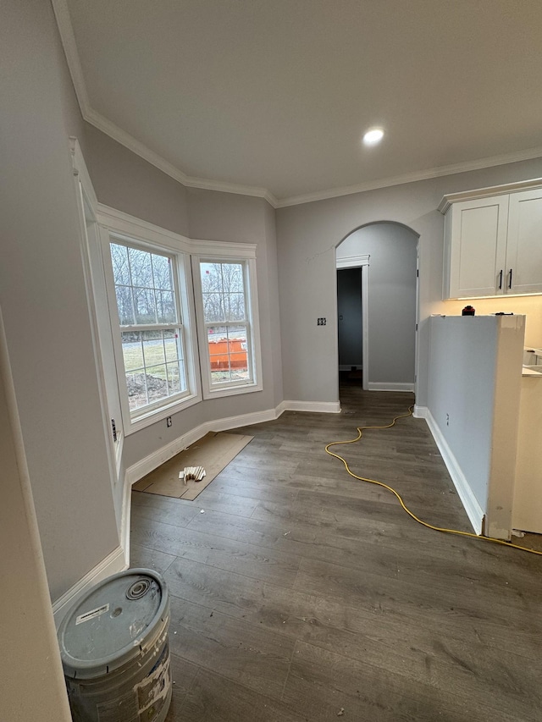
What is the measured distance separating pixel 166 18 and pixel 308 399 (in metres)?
3.72

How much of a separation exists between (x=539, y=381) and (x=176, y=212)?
329cm

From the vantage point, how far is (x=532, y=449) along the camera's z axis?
5.37ft

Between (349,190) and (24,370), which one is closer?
(24,370)

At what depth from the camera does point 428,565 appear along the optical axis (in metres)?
1.54

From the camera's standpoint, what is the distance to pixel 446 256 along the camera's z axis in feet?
10.2

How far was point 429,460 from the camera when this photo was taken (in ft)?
8.61

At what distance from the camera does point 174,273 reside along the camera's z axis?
3115 millimetres

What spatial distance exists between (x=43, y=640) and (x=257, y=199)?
394 cm

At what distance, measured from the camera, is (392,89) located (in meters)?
2.01

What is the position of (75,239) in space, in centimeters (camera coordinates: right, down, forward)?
(-91, -57, 135)

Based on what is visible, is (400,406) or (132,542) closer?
(132,542)

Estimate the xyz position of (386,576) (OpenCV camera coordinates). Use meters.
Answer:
(0.60, 1.11, 1.49)

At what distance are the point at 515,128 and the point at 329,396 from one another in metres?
3.23

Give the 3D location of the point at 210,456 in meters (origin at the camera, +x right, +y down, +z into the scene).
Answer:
(-0.61, 0.97, 2.91)

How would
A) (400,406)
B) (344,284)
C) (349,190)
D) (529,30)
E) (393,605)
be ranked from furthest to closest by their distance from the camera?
1. (344,284)
2. (400,406)
3. (349,190)
4. (529,30)
5. (393,605)

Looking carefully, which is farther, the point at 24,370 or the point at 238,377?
the point at 238,377

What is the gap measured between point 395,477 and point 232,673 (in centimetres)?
174

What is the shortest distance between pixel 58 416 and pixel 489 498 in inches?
90.0

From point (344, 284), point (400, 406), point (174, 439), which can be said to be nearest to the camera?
point (174, 439)

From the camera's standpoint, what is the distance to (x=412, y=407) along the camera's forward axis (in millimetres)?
4078

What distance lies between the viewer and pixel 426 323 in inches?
136

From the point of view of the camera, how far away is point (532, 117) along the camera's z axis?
2361 mm
